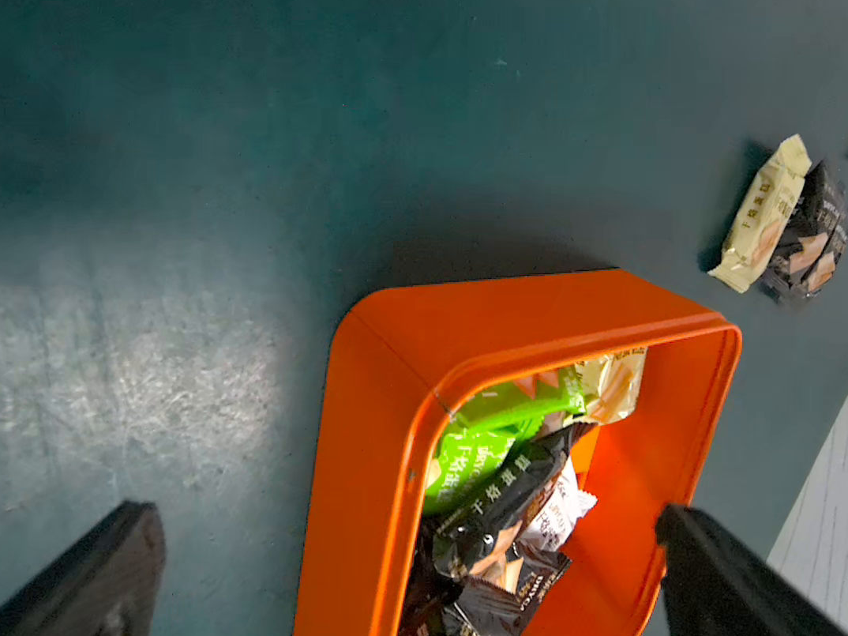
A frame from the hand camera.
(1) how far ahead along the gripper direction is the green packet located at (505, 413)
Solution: 76 millimetres
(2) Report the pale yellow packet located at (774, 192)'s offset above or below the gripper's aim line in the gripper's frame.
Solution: down: 29 millimetres
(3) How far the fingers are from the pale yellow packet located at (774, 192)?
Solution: 314 millimetres
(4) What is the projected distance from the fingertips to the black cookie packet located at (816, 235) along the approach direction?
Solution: 248 millimetres
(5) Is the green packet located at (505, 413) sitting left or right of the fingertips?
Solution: right
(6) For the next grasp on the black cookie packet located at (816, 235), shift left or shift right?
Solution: right
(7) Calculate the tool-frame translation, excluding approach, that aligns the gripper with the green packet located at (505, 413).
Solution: right: 33 millimetres, down: 45 millimetres
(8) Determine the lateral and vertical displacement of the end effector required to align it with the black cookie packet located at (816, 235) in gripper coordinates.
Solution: right: 265 millimetres, down: 66 millimetres
